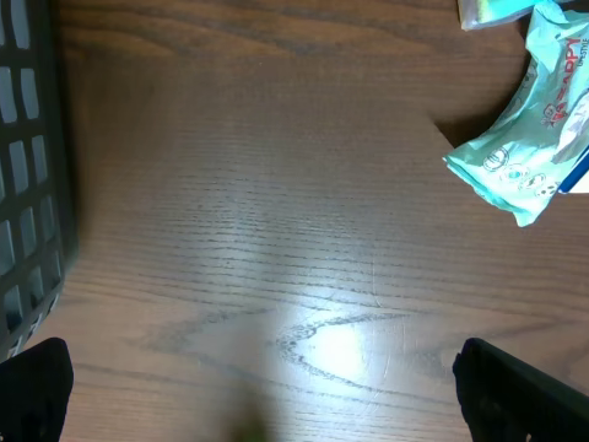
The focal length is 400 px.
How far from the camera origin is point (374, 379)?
1.064ft

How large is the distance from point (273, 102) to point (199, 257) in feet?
0.40

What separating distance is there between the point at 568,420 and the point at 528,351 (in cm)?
29.1

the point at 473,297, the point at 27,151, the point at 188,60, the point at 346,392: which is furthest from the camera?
the point at 346,392

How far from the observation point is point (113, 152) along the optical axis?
0.880 ft

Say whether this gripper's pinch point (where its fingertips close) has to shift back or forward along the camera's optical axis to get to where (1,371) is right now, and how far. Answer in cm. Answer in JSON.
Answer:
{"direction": "back", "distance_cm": 2.4}

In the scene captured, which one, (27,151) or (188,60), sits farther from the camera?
(188,60)

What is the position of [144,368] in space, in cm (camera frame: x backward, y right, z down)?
(-32.5, -12.7, 12.5)

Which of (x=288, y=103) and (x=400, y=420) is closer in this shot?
(x=288, y=103)

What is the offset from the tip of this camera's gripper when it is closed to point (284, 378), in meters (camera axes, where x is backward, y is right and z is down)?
(-0.231, 0.000, 0.095)

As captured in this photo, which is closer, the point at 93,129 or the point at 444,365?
the point at 93,129

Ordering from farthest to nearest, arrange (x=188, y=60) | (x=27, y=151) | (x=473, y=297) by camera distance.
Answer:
(x=473, y=297), (x=188, y=60), (x=27, y=151)

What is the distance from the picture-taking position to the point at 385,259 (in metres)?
0.29

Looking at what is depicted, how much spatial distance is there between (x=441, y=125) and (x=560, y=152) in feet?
0.22

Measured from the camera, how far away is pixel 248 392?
1.085ft

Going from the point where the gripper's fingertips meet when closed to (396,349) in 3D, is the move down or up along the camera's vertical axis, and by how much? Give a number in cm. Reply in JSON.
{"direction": "down", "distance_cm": 6.5}

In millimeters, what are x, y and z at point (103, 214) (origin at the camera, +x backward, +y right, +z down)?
(-282, -141, -5)

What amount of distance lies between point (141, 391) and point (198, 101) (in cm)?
24.8

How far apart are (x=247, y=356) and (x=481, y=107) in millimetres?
245

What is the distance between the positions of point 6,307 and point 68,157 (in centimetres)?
12.0

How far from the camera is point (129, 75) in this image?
0.25 m

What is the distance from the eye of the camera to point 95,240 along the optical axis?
0.29 metres

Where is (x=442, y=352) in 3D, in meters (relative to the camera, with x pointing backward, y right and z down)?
(-0.315, 0.113, 0.101)

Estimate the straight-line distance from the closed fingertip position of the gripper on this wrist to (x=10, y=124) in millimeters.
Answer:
180

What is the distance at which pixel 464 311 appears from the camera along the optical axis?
0.30 metres

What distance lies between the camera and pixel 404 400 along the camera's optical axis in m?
0.33

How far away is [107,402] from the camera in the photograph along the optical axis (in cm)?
33.7
